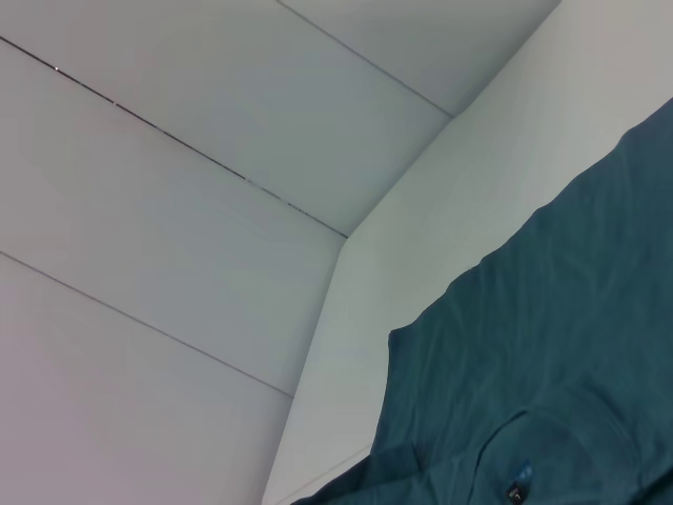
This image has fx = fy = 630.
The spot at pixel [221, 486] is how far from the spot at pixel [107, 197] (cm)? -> About 52.9 centimetres, straight-line.
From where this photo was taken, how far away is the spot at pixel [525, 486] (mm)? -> It's 450 millimetres away.
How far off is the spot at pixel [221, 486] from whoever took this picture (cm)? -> About 100.1 centimetres.
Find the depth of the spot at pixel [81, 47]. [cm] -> The spot at pixel [81, 47] sits about 110.7 centimetres away.
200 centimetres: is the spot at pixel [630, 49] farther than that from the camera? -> no
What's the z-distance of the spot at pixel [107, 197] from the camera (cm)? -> Estimated at 112.7 centimetres.
